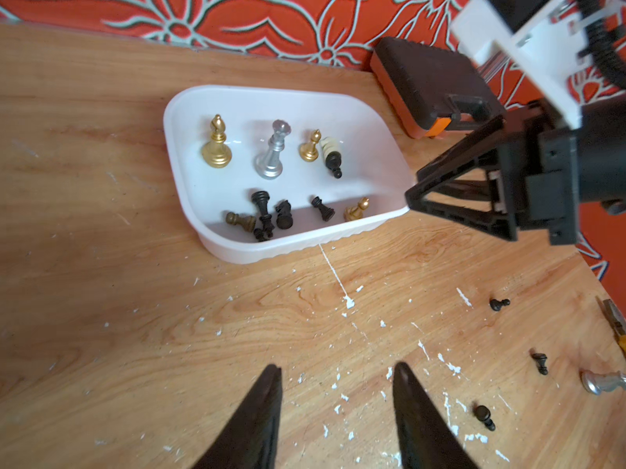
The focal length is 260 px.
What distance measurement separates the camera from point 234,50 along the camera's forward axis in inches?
16.11

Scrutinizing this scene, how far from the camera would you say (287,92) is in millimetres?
288

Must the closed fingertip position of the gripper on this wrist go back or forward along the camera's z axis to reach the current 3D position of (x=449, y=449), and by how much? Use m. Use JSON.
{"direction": "back", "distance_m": 0.037}

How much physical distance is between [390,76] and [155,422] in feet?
1.741

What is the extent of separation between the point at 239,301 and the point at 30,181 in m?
0.192

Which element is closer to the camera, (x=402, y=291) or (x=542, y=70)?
(x=542, y=70)

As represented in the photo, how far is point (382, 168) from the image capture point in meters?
0.338

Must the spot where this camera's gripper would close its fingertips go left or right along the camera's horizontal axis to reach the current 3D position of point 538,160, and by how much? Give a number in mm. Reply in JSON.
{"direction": "right", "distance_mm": 126}

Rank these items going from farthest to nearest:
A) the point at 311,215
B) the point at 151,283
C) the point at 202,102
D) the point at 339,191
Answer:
1. the point at 339,191
2. the point at 311,215
3. the point at 202,102
4. the point at 151,283

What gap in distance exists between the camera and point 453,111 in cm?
42.9

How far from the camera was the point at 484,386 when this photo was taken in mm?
296

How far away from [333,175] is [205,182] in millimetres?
153

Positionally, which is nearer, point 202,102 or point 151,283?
point 151,283

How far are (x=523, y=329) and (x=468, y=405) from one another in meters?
0.158

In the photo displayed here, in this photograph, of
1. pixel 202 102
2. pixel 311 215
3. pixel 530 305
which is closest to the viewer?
pixel 202 102

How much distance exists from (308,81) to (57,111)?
0.987ft

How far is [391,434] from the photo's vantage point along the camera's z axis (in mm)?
244

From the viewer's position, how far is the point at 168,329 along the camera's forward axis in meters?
0.225

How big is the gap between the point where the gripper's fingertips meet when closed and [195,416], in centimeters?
16.6

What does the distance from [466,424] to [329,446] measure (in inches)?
6.13

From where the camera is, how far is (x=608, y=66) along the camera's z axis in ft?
0.407

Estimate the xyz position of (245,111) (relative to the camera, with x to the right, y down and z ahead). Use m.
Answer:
(-0.071, -0.125, 0.288)

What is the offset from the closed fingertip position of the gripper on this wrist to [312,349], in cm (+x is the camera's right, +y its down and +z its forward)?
(-0.8, 5.4, 15.6)

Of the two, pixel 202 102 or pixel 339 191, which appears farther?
pixel 339 191

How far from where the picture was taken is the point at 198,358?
0.222m

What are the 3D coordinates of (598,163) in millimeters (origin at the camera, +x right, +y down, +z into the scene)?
(166, -39, 138)

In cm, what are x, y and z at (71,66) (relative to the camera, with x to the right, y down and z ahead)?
(-24.9, -16.4, 29.1)
